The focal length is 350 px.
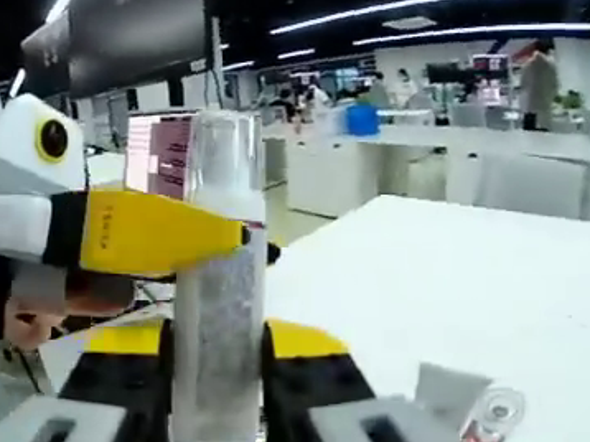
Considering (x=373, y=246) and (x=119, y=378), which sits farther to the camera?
(x=373, y=246)

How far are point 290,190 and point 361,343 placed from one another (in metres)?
2.883

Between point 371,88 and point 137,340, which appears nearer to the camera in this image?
point 137,340

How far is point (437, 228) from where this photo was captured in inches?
36.77

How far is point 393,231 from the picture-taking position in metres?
0.943

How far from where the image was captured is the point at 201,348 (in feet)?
0.326

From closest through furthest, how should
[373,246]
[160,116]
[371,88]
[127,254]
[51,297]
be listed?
[127,254], [51,297], [160,116], [373,246], [371,88]

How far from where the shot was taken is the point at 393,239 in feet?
2.936

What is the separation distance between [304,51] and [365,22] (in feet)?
3.808

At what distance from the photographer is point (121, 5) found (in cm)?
50.2

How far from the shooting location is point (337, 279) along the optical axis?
726 mm

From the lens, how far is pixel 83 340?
504 millimetres

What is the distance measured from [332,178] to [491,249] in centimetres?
224.7

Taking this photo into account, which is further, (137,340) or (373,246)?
(373,246)

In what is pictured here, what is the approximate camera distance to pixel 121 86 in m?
0.578

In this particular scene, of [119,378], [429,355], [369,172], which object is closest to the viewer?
[119,378]

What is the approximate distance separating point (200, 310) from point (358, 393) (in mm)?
53

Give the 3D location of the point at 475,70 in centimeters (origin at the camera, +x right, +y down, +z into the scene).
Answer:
(270.8, -196.8, 414.7)

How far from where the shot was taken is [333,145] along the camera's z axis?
2.862m

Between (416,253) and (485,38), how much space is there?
5.210 meters

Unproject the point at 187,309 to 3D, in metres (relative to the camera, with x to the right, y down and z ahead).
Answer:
(-0.032, 0.028, 0.101)

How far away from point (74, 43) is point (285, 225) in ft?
8.172

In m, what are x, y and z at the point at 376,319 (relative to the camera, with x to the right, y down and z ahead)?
(0.148, 0.174, 0.584)
